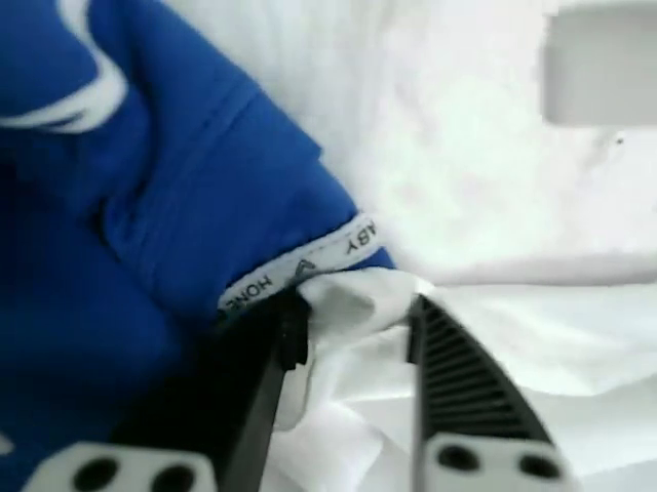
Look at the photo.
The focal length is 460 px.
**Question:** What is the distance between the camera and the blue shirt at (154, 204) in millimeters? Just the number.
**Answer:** 91

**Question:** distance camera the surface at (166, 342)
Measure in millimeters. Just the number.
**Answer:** 102

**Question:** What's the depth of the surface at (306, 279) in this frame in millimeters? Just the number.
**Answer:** 110

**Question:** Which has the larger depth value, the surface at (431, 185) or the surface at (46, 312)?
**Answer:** surface at (431, 185)

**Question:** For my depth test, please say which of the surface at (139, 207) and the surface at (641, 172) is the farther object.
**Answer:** surface at (641, 172)

